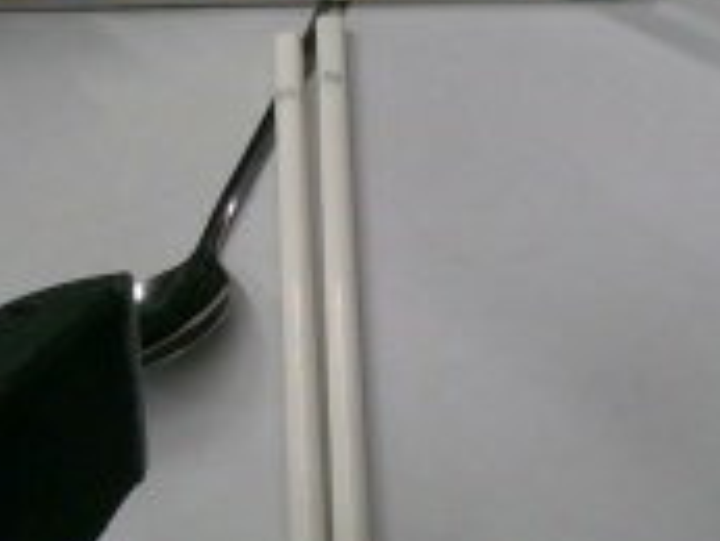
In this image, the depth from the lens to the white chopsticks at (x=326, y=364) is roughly 7 inches.
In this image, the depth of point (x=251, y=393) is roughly 7 inches.
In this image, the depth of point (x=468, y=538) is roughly 6 inches.
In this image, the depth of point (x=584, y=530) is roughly 6 inches.
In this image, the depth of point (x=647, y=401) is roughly 6 inches.
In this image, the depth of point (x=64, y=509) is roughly 3 inches.
